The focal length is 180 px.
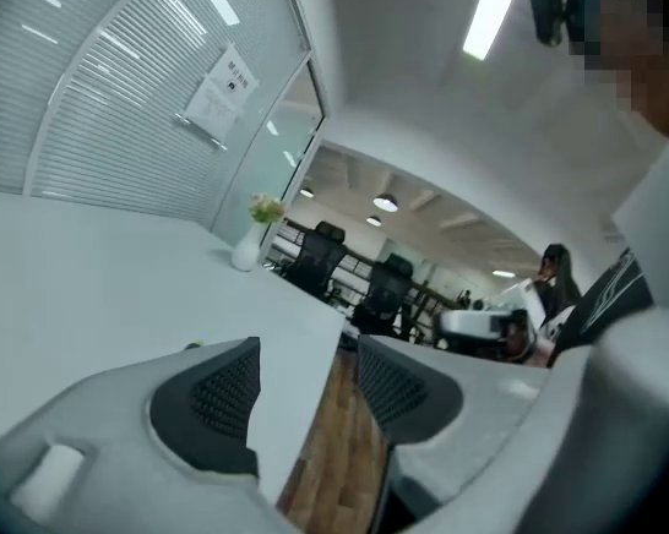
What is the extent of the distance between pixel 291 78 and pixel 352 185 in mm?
3323

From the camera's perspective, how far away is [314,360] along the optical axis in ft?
1.43

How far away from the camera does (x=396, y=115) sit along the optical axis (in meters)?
2.06

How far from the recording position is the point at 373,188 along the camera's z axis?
420.3 cm

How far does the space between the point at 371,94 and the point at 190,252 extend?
3.09m

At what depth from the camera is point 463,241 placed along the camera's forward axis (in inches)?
164.69

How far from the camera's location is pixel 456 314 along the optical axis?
0.18 metres

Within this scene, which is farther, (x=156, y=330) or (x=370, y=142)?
(x=370, y=142)

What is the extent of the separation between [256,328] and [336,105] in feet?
9.05

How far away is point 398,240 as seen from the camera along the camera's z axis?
14.198 ft

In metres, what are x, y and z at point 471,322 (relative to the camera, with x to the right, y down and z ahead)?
(0.139, 0.059, 0.167)

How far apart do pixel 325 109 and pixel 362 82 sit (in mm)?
1012

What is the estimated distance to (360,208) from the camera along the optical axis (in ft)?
14.12

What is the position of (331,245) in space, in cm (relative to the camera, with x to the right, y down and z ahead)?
(-3.3, -24.5, 210.5)

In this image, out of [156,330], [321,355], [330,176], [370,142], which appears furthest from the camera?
[330,176]

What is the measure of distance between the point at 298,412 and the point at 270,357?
133mm

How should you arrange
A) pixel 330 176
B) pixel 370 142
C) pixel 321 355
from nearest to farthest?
pixel 321 355 → pixel 370 142 → pixel 330 176

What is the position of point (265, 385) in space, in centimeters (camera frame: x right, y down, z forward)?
(-11.9, 21.7, 29.4)

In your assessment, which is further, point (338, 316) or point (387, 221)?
point (387, 221)

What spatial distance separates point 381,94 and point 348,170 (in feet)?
7.09

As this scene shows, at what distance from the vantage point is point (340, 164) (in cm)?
414.3

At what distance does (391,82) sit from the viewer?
6.479 feet

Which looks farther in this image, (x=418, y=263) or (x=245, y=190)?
(x=418, y=263)
